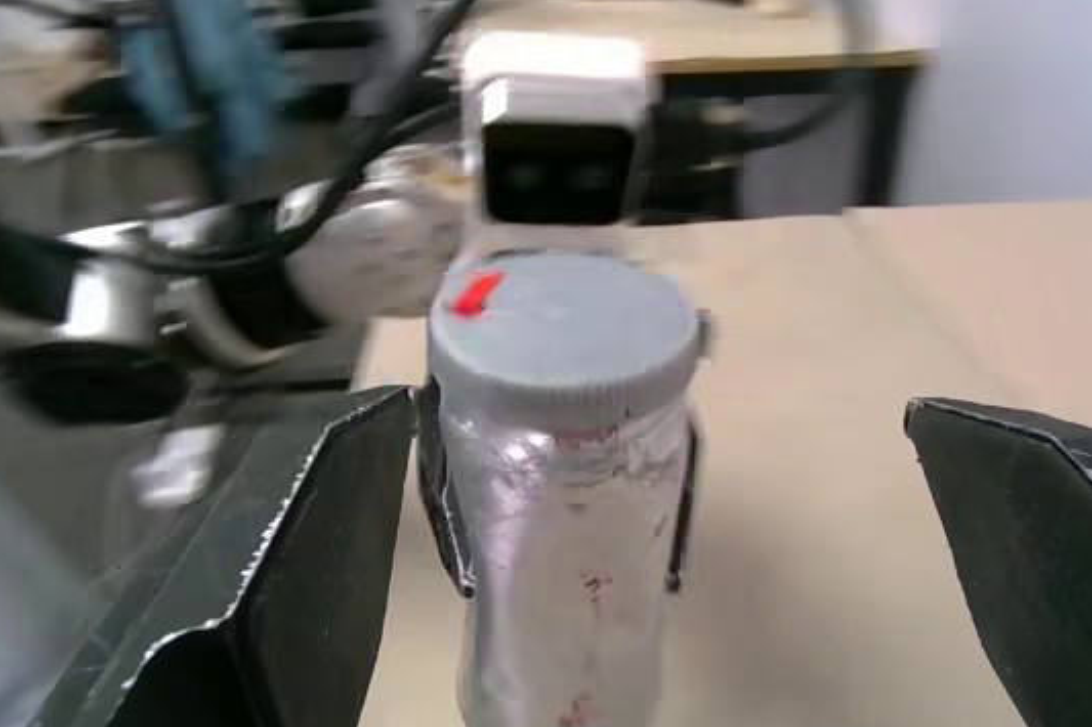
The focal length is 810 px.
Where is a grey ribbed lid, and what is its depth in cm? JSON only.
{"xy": [582, 340], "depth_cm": 14.1}
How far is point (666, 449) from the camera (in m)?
0.147
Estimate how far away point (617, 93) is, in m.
0.196
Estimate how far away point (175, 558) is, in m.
0.062
